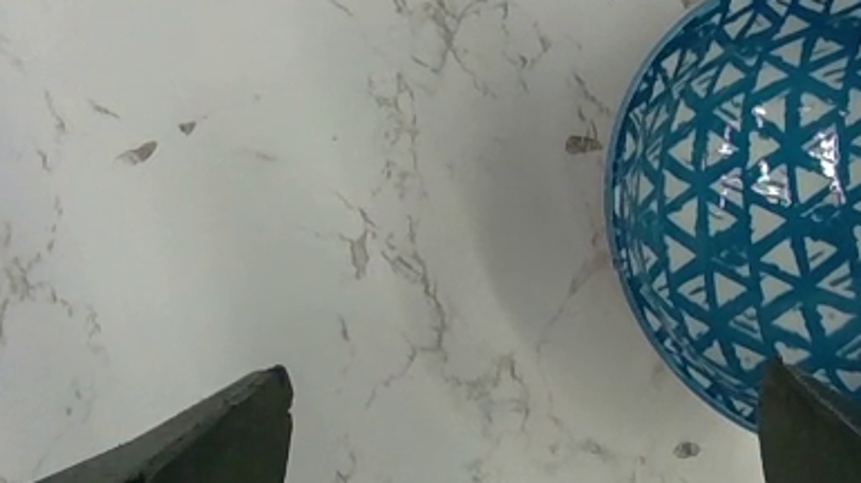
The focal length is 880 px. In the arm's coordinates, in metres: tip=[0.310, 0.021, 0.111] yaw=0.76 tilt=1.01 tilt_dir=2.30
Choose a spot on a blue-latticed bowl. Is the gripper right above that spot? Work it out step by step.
Blue-latticed bowl: pixel (844, 197)
Spot straight below the gripper: (507, 391)
Offset right in the picture ≈ 0.098 m
Offset up in the picture ≈ 0.055 m
Picture right, in the arm's axes = (cos(yaw), sin(yaw)) = (cos(0.76), sin(0.76)) = (0.725, 0.689)
Picture up, in the arm's axes = (-sin(yaw), cos(yaw)) = (-0.689, 0.725)
Move = offset right × picture right + offset up × picture up = 0.098 × (0.725, 0.689) + 0.055 × (-0.689, 0.725) = (0.033, 0.107) m
Target = tip + move = (0.310, 0.021) + (0.033, 0.107) = (0.343, 0.128) m
Length of the move = √(0.033² + 0.107²) = 0.112 m
Lined up (within 0.02 m)? 0.112 ≥ 0.02, so no
